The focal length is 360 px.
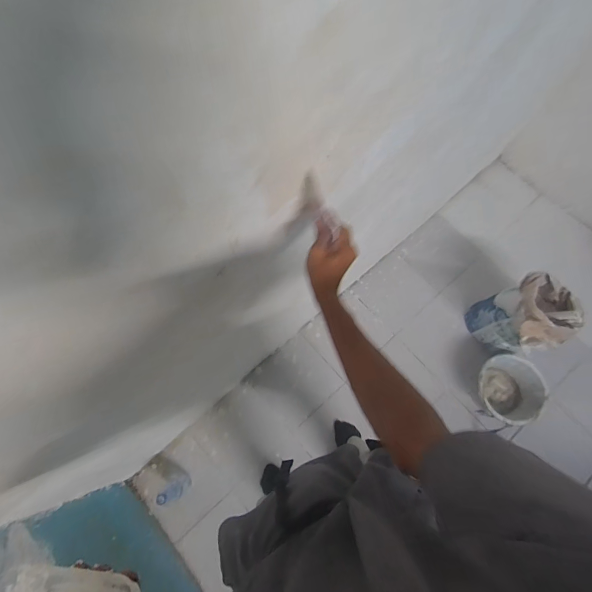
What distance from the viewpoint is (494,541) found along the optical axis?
253mm

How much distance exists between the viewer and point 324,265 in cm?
53.2

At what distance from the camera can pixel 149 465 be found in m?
1.305

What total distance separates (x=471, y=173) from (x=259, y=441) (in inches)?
63.17

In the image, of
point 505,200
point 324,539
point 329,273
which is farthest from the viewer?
point 505,200

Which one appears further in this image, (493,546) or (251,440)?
(251,440)

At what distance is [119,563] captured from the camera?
93.4 centimetres

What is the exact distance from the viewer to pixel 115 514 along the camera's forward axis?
3.344ft

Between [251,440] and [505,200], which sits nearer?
[251,440]

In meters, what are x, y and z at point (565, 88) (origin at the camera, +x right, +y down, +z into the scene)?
(1.037, -0.796, 1.387)

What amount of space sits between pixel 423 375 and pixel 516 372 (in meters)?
0.329

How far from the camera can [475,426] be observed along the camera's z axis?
55.90 inches

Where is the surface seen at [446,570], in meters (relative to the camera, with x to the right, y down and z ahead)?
(0.106, 0.195, 0.256)

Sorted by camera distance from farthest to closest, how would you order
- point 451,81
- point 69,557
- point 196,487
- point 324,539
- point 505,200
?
point 505,200 > point 451,81 > point 196,487 > point 69,557 > point 324,539

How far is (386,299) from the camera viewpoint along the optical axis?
155.8 centimetres

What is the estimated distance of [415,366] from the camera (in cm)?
150.4

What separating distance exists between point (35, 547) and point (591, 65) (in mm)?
2112

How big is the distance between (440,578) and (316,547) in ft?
0.633

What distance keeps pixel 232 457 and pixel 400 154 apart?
4.980 ft

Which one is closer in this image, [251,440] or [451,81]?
[251,440]

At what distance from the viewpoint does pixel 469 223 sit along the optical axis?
6.145 feet

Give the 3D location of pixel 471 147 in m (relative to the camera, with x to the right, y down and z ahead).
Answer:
(0.856, -0.723, 1.759)

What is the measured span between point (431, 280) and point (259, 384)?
892 millimetres
